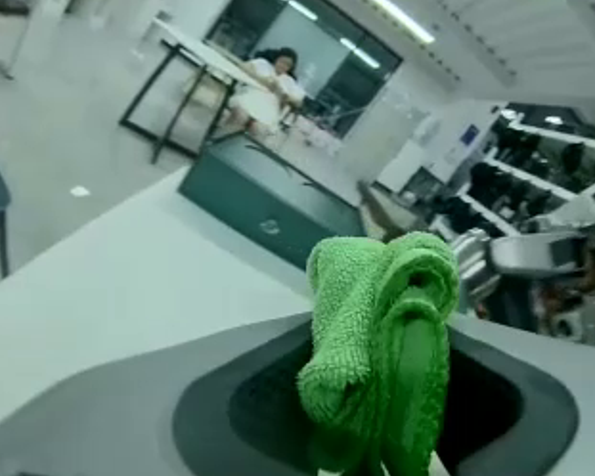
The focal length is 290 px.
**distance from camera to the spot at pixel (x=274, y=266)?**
36.4 cm

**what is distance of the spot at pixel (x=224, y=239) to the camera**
34.8 cm

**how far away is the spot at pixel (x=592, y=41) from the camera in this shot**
116.8 cm

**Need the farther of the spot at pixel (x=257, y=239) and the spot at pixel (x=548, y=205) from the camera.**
The spot at pixel (x=548, y=205)

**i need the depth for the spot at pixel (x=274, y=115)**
250.0 cm

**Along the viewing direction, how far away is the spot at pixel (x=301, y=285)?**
36.3 cm

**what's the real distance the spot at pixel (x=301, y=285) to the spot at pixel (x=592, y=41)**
284.8 cm

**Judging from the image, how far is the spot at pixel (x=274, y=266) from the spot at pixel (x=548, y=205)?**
203.3 cm

